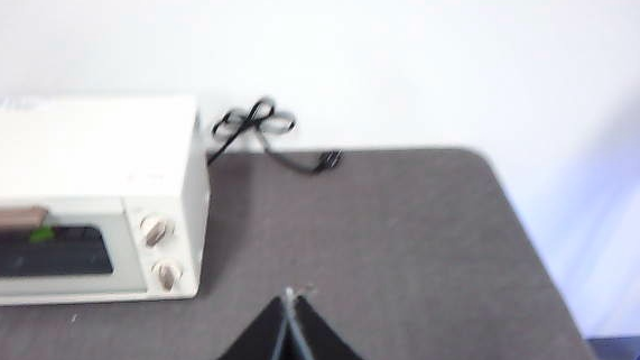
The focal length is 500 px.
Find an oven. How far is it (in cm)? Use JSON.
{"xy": [63, 196], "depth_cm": 54.2}
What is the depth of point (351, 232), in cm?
79.9
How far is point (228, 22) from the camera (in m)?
0.794
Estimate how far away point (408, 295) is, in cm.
70.8
